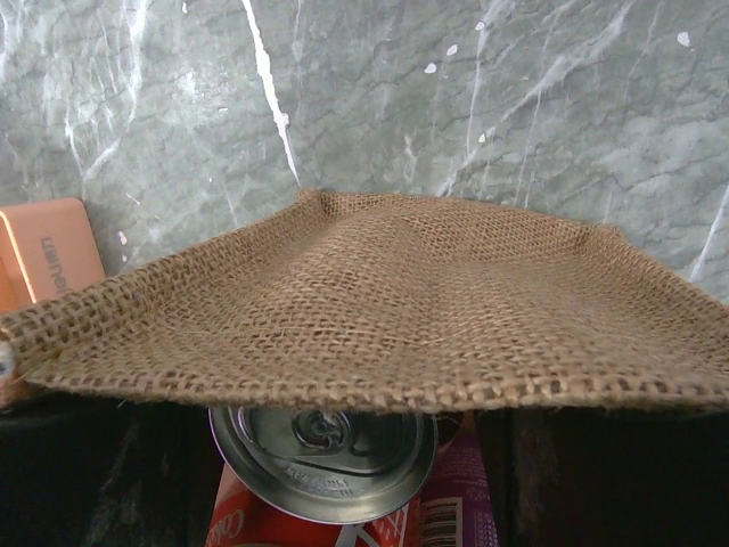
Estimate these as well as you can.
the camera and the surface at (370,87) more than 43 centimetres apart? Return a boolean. False
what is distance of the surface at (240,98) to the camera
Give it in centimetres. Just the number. 19.9
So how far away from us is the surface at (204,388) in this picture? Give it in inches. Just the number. 2.5
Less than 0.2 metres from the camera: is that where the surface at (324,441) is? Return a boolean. True
